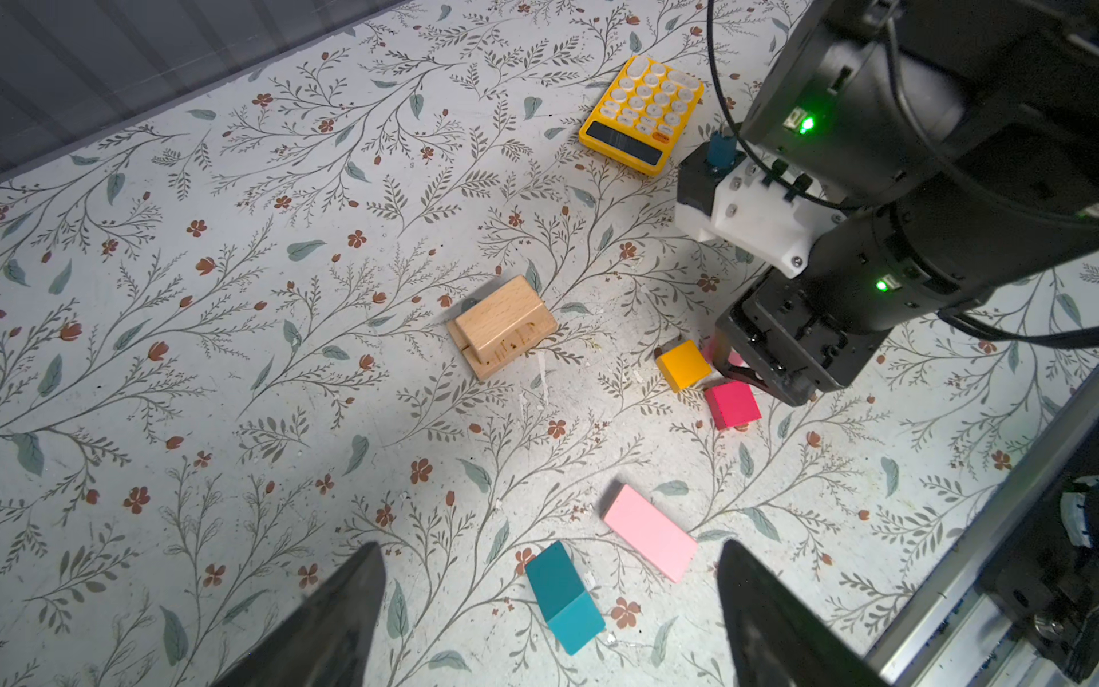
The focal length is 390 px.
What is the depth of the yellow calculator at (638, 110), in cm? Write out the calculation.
Real size ≈ 8.8 cm
Opposite edges: (604, 92), (682, 133)
Size in pixels = √((682 - 604)² + (133 - 92)²) = 88 px
Depth = focal length · real size / size in pixels = 390 · 8.8 / 88 = 39.0 cm
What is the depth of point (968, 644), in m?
0.261
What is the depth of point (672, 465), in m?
0.292
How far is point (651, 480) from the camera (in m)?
0.288
